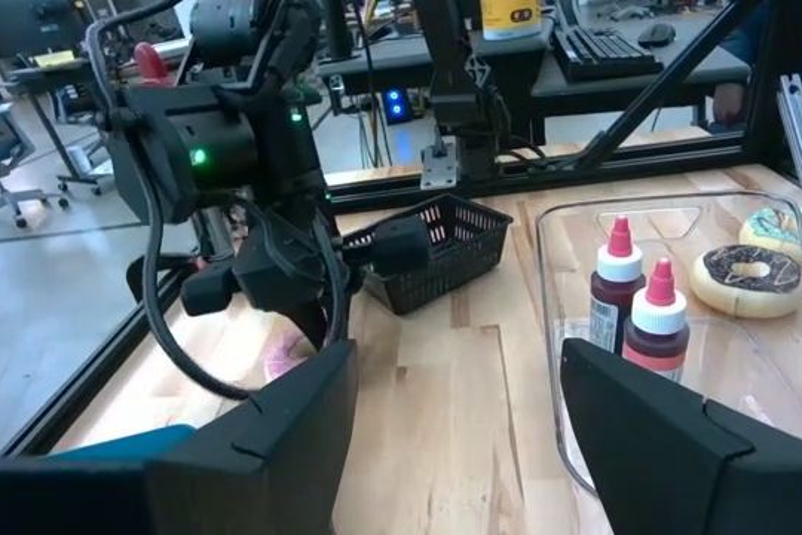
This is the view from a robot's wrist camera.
the basket located at [465, 262] or the bottle located at [657, 324] closer to fingers
Answer:
bottle
How far is the donut located at [749, 281] from the end effector fingertips (centimeters)?
Answer:
36.6
How far do I shift left or right to line up with the white label located at [603, 312] (centimeters)? Positive means left.
Answer:
-11.2
